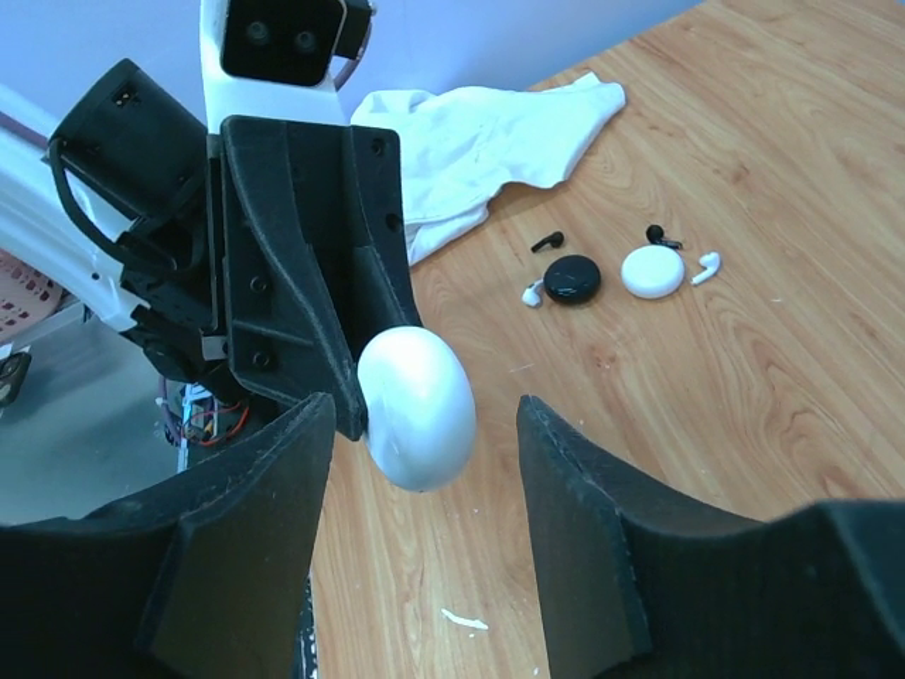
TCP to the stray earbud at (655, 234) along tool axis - 295 mm
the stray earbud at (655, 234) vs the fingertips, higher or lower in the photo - higher
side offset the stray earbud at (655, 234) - right by 186 mm
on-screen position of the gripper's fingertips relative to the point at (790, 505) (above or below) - above
